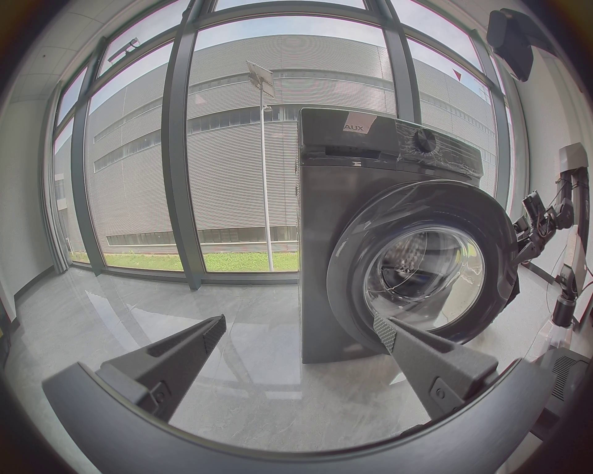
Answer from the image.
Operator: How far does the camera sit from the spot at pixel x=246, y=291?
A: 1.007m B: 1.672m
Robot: A
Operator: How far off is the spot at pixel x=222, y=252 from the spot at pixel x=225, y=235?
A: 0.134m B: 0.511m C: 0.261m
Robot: A
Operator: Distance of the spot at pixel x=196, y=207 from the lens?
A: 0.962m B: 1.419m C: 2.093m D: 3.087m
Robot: A
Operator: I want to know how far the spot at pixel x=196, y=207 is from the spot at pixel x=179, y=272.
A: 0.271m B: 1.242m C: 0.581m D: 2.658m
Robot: C
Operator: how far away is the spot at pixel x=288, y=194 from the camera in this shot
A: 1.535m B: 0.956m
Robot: B
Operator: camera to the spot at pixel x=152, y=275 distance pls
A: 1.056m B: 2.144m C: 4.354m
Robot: A
